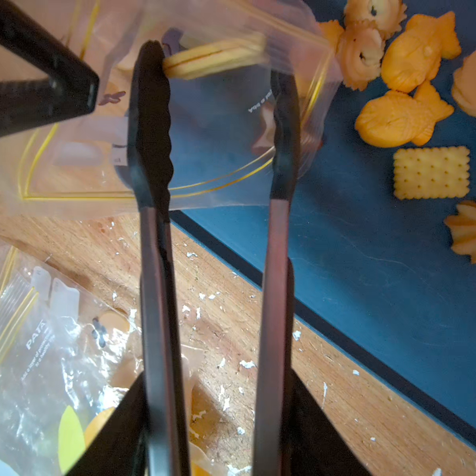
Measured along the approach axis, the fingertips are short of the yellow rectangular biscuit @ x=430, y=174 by 12.2 cm.
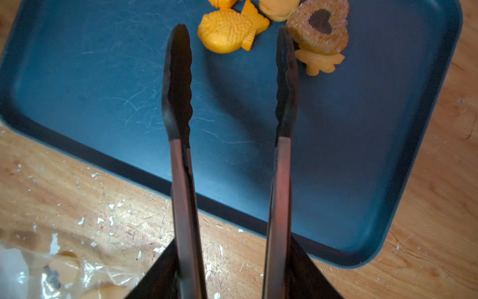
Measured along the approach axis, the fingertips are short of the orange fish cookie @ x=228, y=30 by 10.8 cm.
